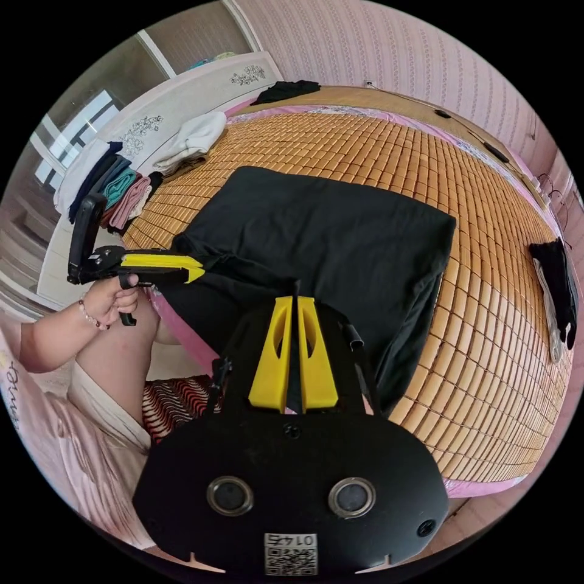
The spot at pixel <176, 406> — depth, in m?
0.320 m.
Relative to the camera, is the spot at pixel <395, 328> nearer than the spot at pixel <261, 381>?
No.
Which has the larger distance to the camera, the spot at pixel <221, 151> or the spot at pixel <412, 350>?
The spot at pixel <221, 151>.
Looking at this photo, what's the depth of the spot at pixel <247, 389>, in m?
0.061 m.
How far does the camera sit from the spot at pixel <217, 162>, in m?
0.457 m.
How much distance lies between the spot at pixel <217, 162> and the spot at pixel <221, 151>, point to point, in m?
0.105 m.
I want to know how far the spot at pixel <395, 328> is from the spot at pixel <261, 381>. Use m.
0.182 m.
